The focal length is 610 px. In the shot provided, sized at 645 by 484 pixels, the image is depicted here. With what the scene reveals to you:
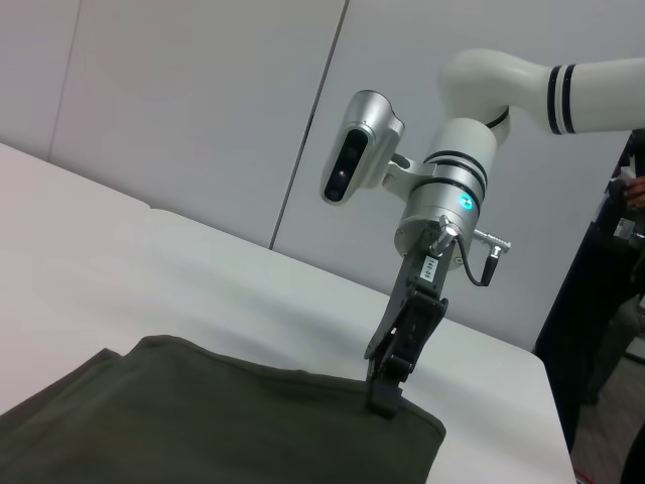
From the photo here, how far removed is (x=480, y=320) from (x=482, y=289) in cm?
4.2

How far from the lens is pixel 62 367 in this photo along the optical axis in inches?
17.40

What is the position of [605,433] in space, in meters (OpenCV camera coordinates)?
(0.959, 0.621, 2.053)

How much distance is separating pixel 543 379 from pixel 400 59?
425mm

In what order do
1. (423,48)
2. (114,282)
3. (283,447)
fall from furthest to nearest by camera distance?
(423,48), (114,282), (283,447)

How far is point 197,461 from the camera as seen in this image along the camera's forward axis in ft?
1.280

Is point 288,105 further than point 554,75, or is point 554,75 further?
point 288,105

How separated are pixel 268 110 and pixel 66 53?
307mm

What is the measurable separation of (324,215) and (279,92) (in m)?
0.175

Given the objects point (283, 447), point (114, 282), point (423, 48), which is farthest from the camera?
point (423, 48)

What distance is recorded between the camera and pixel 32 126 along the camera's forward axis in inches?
36.07

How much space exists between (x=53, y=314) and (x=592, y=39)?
2.134 ft

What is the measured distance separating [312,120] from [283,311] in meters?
0.283

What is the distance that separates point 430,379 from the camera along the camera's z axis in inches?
24.52

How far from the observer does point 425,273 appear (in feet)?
1.430

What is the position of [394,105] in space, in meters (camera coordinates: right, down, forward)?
(0.101, -0.181, 0.790)

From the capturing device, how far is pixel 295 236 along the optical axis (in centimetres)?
86.1

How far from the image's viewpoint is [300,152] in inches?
32.75

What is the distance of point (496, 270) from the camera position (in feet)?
2.660

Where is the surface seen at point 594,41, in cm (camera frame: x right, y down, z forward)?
(32.5, -23.8, 72.4)

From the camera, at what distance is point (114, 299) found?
56.7 centimetres

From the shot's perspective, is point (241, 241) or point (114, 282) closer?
point (114, 282)

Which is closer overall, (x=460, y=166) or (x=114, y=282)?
(x=460, y=166)
